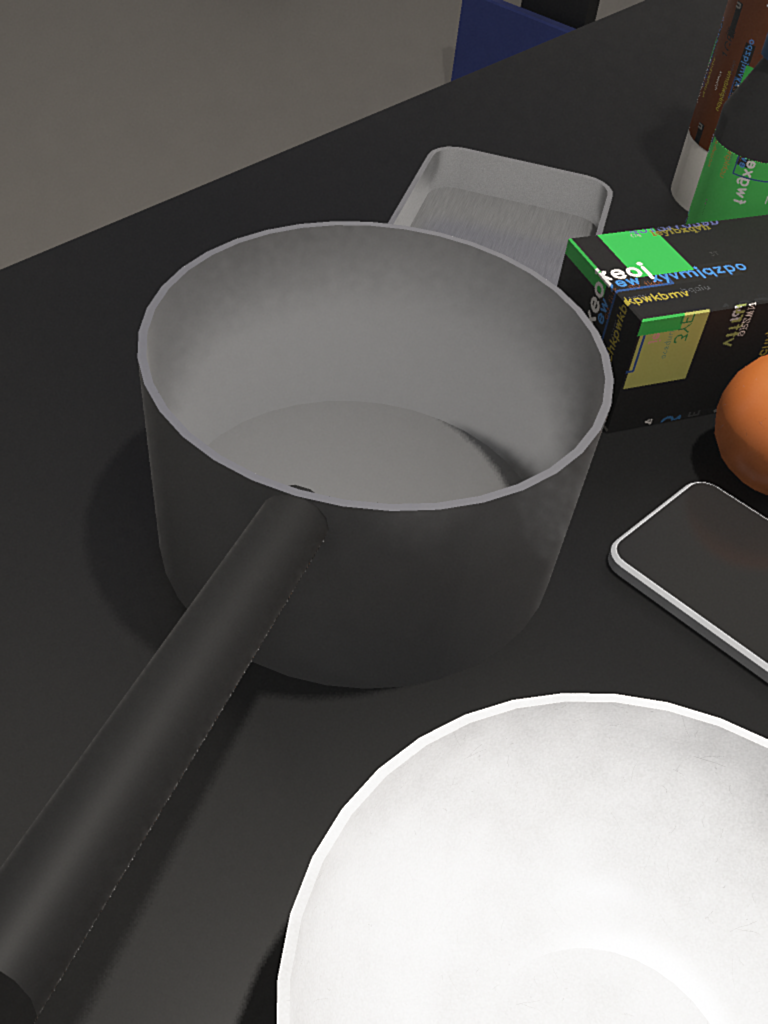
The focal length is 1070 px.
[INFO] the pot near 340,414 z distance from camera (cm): 49.7
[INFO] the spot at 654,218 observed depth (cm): 66.7
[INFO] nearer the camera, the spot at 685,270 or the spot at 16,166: spot at 685,270
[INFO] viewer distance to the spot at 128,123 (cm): 250.1
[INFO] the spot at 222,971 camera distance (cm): 31.7
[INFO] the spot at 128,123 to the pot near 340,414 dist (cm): 225.6
